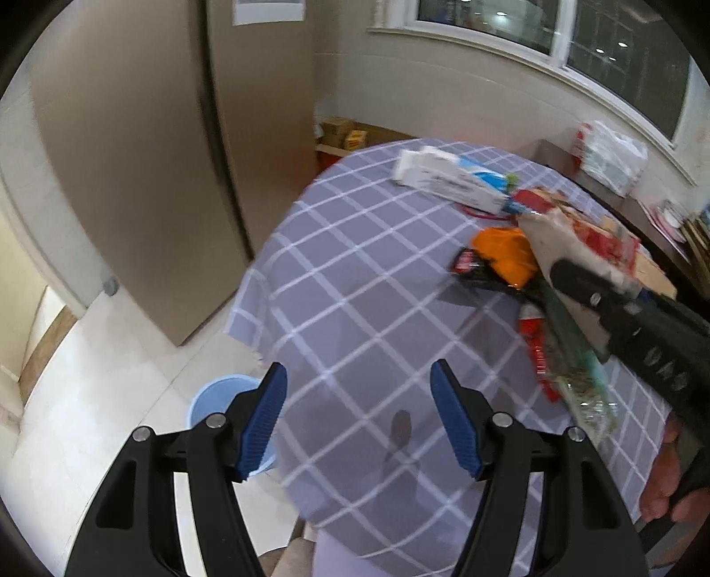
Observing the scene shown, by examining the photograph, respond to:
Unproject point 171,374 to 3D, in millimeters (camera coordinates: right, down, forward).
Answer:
(-679, 282, 794)

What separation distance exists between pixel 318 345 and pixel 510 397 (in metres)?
0.122

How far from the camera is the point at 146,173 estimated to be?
1.523ft

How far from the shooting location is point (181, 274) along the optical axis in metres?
0.726

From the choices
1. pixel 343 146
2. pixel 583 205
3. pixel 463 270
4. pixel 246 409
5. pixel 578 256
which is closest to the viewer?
pixel 246 409

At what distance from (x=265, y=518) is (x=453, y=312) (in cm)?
80.5

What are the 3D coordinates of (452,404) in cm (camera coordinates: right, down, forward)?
(3.3, 3.8, 8.7)

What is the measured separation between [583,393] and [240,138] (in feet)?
3.002

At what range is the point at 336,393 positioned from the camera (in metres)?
0.141

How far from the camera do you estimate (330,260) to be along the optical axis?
0.649 feet

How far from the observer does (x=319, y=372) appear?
0.147 m

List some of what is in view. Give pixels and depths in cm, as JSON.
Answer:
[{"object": "checked tablecloth", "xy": [355, 320], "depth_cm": 16.9}, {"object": "blue bin", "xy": [213, 400], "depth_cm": 57.8}]

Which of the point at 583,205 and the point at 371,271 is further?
the point at 583,205

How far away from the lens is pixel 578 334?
12.6 centimetres

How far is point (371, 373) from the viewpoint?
0.149 m

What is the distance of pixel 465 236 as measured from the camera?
225mm

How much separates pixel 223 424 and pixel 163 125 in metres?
0.717

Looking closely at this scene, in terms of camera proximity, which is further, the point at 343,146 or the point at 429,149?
the point at 343,146
